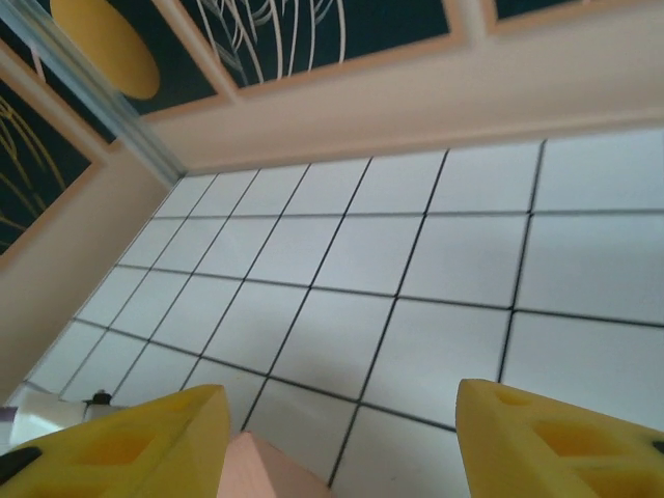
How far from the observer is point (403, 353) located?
1.105 ft

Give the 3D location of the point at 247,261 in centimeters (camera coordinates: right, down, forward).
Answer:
(-10.4, 1.1, 50.8)

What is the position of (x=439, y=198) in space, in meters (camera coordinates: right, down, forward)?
(0.112, -0.057, 0.427)

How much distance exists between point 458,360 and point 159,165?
677 mm

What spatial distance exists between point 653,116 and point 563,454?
16.53 inches

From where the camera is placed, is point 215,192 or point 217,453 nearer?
point 217,453

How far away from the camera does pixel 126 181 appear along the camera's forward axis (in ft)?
2.438

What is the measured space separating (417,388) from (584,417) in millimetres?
255

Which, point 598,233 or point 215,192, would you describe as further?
point 215,192

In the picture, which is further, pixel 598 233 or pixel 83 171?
pixel 83 171

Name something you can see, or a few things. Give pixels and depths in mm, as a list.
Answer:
- box [259,470]: 209 mm

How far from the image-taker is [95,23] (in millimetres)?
581

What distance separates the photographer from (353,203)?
0.486m

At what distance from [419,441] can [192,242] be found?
0.433 m

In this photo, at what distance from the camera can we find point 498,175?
41.0 cm

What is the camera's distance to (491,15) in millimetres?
373

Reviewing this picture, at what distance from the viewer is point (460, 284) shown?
35.2cm

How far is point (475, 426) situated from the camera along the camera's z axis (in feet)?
0.266
